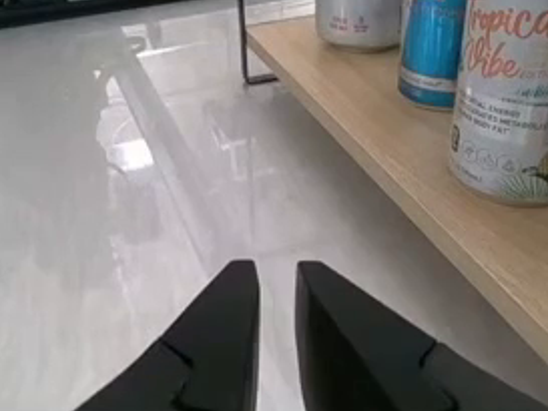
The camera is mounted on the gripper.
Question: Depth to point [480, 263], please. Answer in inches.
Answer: 9.8in

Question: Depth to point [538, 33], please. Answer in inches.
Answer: 9.3in

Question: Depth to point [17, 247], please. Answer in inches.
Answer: 13.5in

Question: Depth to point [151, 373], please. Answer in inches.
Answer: 2.6in

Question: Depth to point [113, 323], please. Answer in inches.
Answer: 11.6in

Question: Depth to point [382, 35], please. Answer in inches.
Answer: 16.5in

